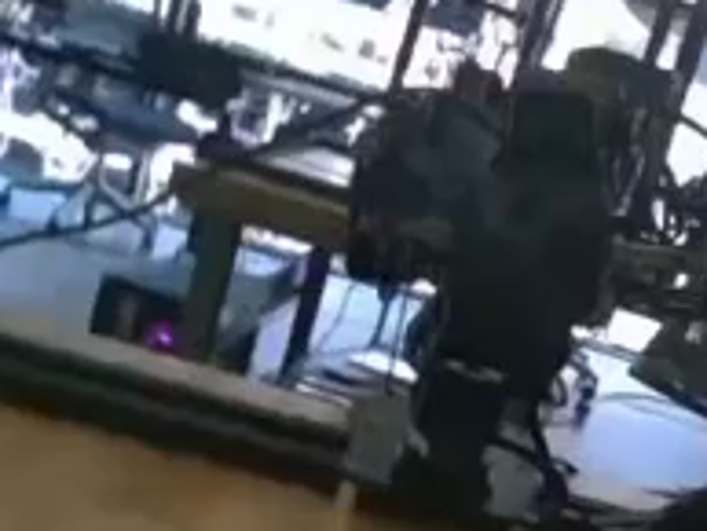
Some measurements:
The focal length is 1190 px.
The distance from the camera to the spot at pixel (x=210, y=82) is 441.3 centimeters.
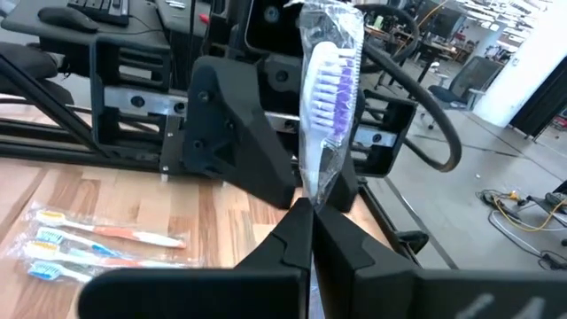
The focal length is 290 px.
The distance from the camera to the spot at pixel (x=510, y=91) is 482.1 centimeters.
